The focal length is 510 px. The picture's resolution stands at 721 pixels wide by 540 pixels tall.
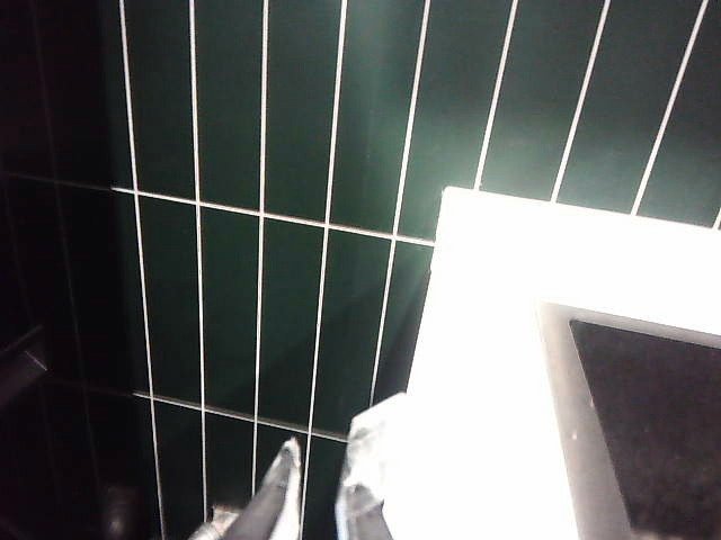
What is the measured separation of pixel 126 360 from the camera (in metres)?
0.707

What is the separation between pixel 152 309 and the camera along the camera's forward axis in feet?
2.181

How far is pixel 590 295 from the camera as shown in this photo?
18.07 inches

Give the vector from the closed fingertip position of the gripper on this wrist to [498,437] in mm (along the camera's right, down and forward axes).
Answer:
(79, 52, 184)

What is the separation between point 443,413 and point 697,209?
0.367m

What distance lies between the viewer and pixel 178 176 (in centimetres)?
58.3

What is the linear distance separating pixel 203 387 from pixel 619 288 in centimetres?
53.0

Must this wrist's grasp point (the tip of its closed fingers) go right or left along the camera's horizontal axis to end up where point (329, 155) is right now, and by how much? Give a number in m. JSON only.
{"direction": "left", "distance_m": 0.034}

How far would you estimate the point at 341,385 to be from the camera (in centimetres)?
65.2

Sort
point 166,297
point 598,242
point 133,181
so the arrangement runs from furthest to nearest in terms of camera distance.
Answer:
point 166,297
point 133,181
point 598,242

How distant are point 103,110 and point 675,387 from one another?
62.5 cm

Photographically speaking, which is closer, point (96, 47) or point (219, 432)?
point (96, 47)

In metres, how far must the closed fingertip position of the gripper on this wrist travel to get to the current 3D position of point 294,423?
0.628

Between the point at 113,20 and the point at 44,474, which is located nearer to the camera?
the point at 113,20

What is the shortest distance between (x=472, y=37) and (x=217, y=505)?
0.731 metres

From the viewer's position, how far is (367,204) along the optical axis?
55.3cm

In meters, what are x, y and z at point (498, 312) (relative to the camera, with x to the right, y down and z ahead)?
(0.102, 0.033, 0.409)

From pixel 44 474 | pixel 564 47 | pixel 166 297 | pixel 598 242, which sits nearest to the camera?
pixel 564 47

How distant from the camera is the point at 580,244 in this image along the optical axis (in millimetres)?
516

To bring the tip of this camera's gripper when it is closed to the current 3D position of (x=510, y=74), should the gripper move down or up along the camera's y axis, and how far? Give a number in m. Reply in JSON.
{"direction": "up", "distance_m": 0.221}

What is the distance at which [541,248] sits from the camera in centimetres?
52.5

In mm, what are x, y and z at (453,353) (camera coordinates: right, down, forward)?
(56, 56, 346)

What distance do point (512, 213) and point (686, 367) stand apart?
0.674 feet

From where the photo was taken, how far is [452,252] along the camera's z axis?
0.508 metres

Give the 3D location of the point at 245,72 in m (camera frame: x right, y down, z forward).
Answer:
(-0.128, -0.203, 0.524)

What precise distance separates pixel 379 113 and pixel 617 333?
0.983ft

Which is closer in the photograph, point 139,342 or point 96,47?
point 96,47
